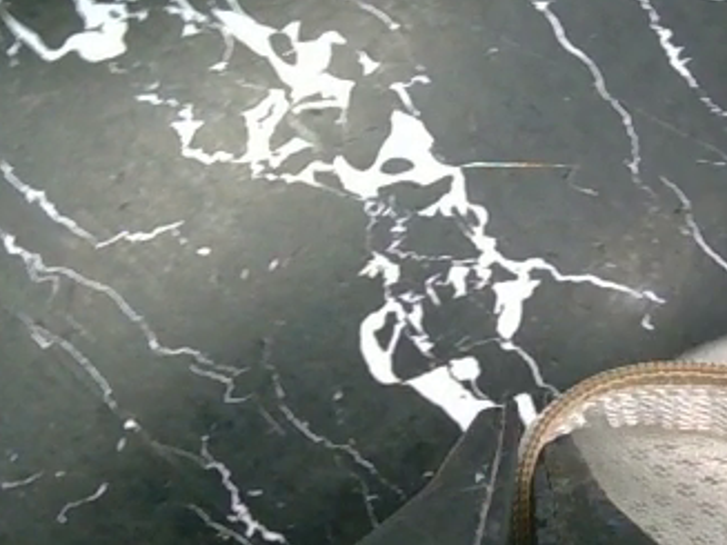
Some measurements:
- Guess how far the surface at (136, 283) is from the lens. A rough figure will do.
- Roughly 26 centimeters.
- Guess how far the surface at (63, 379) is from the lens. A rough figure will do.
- Roughly 25 centimeters.
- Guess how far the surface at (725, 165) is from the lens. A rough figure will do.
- Roughly 28 centimeters.
